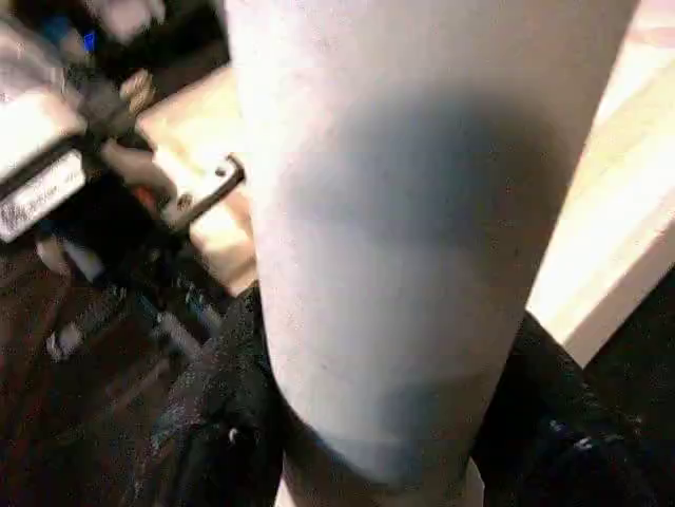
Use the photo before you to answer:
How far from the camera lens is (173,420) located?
0.06m

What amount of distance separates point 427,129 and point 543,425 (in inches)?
2.12

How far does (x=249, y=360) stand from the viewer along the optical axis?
75mm

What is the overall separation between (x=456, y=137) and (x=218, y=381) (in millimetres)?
54

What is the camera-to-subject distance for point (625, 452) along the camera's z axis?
0.06 meters

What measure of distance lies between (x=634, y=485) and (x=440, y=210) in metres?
0.05

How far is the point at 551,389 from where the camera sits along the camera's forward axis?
0.228 ft

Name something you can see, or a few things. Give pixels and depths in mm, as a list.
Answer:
- shaft (411, 233): 45 mm

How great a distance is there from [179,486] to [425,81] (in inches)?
2.31

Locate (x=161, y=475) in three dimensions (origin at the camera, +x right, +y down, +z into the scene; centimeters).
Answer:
(-2.5, 3.0, 5.7)

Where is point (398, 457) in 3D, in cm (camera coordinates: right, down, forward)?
(1.0, 3.3, 6.9)

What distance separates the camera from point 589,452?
61 millimetres

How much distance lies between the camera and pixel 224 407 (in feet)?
0.21

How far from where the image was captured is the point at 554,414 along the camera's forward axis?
6.6 centimetres

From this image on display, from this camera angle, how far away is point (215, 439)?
62 millimetres
